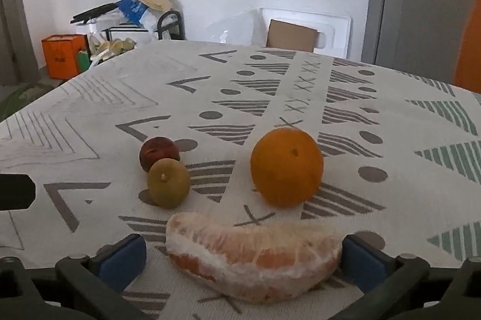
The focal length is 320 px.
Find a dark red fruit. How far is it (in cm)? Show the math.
Location: (160, 154)
Edge pixels: (139, 158), (176, 145)
Size in the image = sqrt((176 - 139)**2 + (158 - 145)**2) = 39 px
True size ~ 2.5 cm
Distance = focal length * true size / size in the image = 320 * 2.5 / 39 = 20.5 cm
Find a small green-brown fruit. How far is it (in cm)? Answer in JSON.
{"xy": [168, 182], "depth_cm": 17.6}
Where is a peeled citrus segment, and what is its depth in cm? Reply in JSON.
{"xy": [254, 261], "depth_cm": 12.9}
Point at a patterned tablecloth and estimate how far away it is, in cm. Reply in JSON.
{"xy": [425, 118], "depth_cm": 25.4}
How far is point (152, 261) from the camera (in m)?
0.153
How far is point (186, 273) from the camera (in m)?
0.145
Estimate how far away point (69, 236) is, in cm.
16.2
